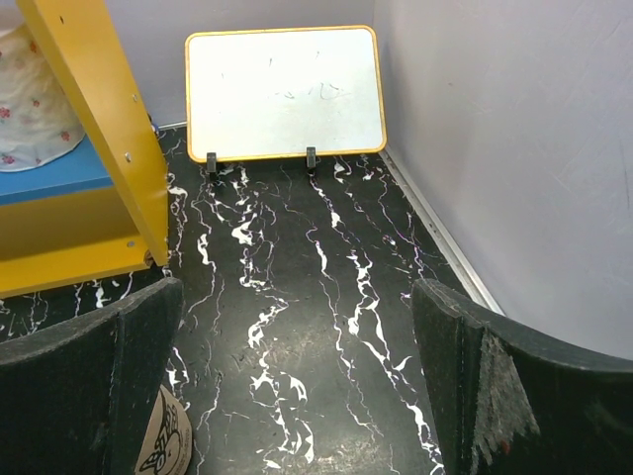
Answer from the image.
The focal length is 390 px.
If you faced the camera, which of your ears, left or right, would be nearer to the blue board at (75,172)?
right
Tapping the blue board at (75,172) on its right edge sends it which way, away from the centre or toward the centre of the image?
away from the centre
